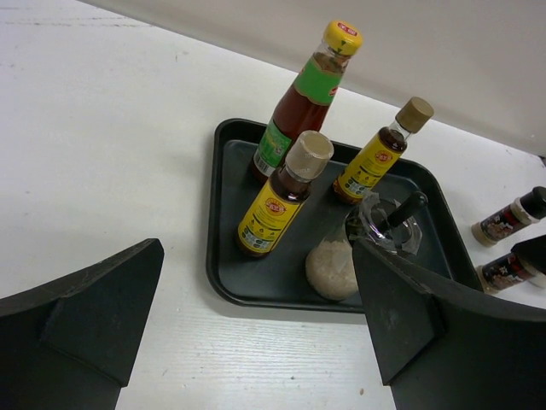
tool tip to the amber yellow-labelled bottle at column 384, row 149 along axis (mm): 201
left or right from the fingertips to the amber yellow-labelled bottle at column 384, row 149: right
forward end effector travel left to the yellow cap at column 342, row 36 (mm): 199
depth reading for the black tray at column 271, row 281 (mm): 340
